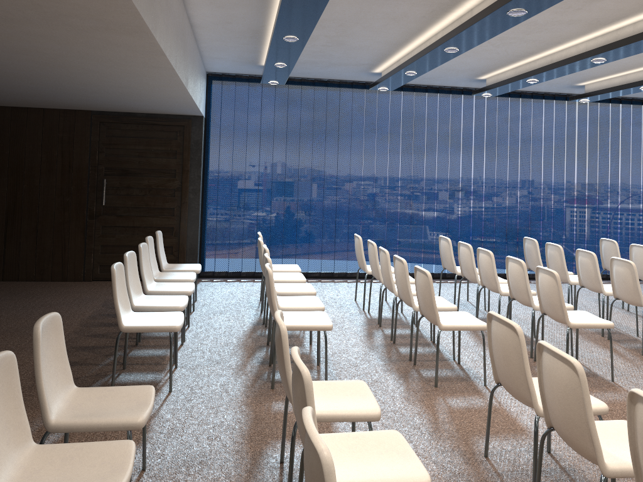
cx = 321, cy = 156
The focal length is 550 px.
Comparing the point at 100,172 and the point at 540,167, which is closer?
the point at 100,172

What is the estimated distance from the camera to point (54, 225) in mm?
7824

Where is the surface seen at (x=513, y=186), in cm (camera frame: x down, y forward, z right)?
(50, 914, 320)

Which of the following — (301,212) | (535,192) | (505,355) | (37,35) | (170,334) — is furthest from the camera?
(535,192)

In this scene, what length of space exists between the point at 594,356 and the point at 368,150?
447cm

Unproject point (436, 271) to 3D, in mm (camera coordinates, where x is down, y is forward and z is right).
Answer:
(1862, 8878, 1849)

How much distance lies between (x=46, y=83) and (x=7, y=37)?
2.04 meters

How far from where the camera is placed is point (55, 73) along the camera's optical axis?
4.86m

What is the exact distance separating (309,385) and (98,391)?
141 cm

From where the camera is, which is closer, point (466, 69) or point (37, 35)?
point (37, 35)

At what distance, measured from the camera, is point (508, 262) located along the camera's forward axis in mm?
5503

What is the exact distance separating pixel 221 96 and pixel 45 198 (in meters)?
2.89

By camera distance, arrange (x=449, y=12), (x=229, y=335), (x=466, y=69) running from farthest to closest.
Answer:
(x=466, y=69), (x=229, y=335), (x=449, y=12)

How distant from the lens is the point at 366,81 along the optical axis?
8.88 meters

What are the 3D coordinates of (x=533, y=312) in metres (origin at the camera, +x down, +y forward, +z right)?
(1.47, 5.18, 1.99)

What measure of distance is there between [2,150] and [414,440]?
691 centimetres

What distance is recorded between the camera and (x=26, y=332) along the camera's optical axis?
5.38 meters

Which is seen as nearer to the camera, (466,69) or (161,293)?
(161,293)

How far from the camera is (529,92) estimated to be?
30.6 feet

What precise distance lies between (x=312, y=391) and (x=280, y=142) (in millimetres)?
6611

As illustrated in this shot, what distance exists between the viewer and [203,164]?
849cm

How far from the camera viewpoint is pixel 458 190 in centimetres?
901

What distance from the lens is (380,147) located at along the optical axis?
8815 mm
